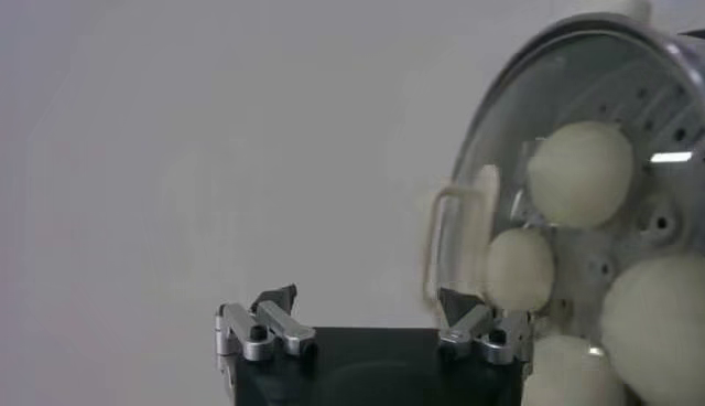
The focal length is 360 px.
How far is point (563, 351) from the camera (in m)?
0.243
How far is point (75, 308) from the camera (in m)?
0.504
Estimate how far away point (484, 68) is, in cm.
52.4
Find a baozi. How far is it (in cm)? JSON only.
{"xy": [581, 172], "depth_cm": 24.2}
